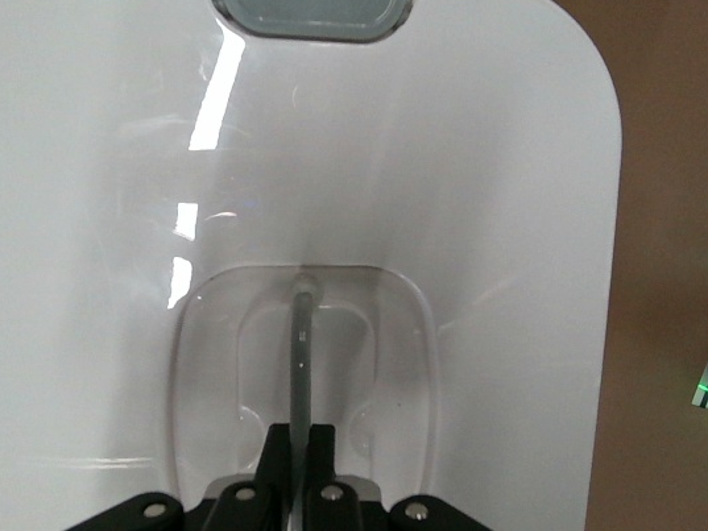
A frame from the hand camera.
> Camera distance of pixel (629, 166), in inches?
roughly 20.2 inches
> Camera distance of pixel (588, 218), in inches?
roughly 7.3 inches
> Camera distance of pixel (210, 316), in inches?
roughly 7.4 inches
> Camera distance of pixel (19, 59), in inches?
roughly 5.8 inches
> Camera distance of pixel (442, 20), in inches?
roughly 6.5 inches
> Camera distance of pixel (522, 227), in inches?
roughly 7.4 inches
